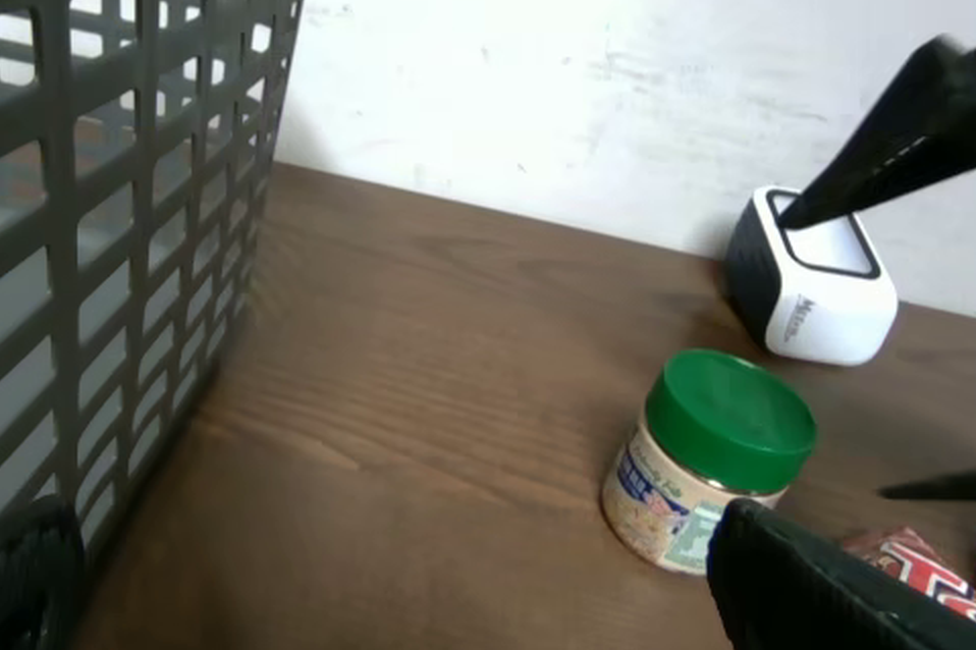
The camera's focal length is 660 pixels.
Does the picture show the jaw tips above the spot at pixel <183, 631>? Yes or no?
Yes.
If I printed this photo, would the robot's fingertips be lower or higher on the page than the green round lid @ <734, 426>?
Lower.
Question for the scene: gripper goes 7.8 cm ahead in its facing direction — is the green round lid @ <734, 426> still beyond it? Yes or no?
Yes.
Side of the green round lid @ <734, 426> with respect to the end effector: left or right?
Right.
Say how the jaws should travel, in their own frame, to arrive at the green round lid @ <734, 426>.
13.7 cm to the right, 8.8 cm down and 14.4 cm forward.
